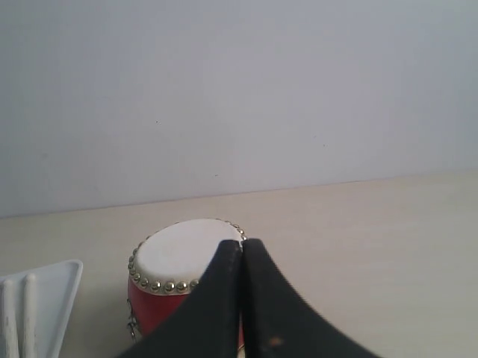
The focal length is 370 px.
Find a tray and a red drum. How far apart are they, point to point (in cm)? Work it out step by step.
Tray: pixel (52, 299), depth ≈ 48.6 cm
Red drum: pixel (175, 269), depth ≈ 32.6 cm
Offset across the image ≈ 20.5 cm
Depth offset = 48.6 - 32.6 = 16.0 cm
Total distance = √(offset across the image² + depth offset²) = √(20.5² + 16.0²) = 26.0 cm
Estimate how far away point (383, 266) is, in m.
0.46
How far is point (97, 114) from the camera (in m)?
0.67
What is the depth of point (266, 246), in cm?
53.1
